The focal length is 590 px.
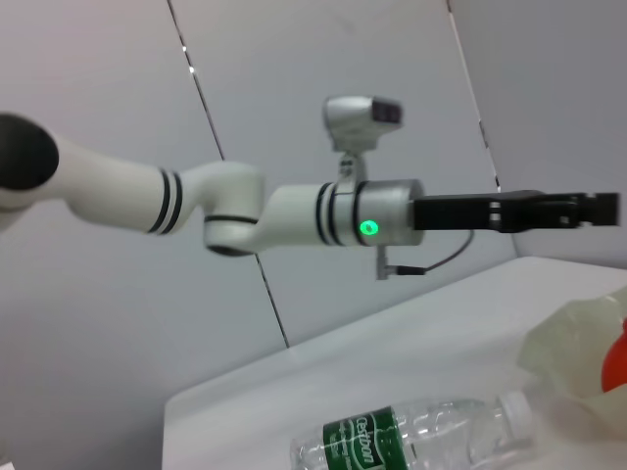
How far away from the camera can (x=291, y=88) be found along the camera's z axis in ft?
2.834

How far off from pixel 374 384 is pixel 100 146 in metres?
0.479

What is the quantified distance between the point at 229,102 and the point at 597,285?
0.542 meters

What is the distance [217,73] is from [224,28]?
0.205 ft

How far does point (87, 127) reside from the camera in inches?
31.39

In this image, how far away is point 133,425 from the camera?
2.738ft

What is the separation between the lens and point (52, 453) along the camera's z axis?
2.658ft

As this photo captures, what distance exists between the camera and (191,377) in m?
0.853

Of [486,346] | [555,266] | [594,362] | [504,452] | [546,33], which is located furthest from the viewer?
[555,266]

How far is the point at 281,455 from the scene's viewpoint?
0.556 m

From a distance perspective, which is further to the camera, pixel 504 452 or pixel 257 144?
pixel 257 144

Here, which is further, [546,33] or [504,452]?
[546,33]

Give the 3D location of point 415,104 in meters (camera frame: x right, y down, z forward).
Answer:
(0.147, -0.203, 0.913)

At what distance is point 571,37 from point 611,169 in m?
0.169

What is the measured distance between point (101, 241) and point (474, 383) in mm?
522

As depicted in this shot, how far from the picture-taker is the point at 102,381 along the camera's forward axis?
821 millimetres

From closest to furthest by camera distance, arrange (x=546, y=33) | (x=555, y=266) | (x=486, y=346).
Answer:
(x=486, y=346)
(x=546, y=33)
(x=555, y=266)

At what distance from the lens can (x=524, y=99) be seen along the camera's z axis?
0.837 m

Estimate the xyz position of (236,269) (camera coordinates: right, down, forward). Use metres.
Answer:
(-0.122, 0.048, 0.864)

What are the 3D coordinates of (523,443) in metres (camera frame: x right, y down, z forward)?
(0.152, 0.155, 0.448)

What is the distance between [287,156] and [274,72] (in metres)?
0.119

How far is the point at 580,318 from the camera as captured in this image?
1.717ft

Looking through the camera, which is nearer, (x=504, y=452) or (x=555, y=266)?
(x=504, y=452)
